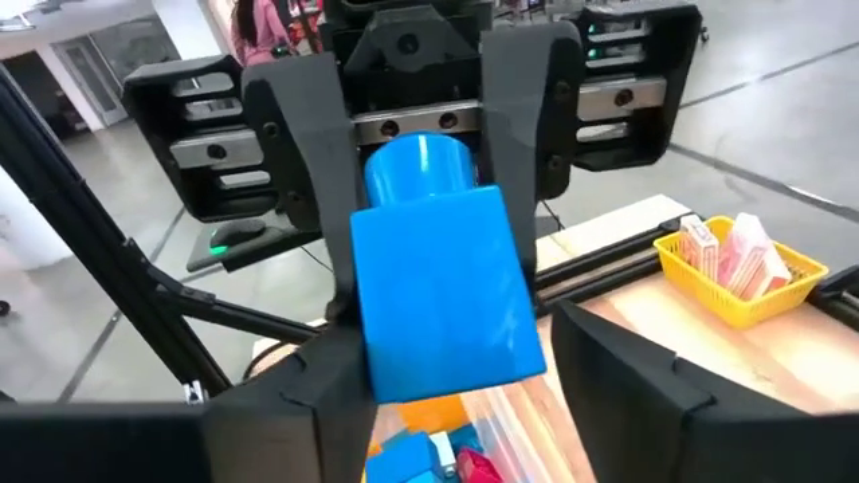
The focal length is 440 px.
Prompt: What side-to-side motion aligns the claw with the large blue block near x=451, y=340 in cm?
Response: 0.6 cm to the left.

